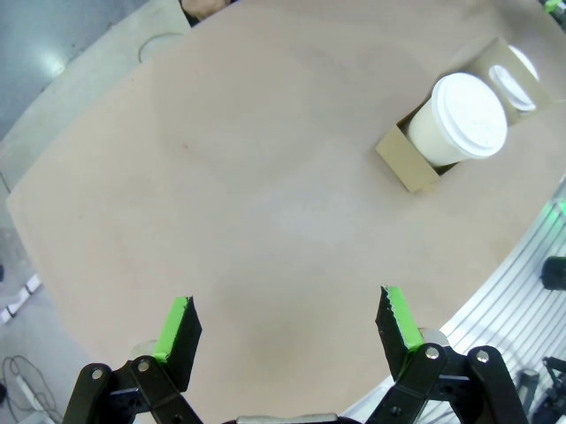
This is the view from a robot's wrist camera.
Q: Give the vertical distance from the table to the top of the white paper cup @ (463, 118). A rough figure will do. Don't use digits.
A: Seven inches.
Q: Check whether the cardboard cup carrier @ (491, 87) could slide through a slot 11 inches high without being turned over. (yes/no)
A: Yes.
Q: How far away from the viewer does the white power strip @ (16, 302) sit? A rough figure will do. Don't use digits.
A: Forty-eight inches.
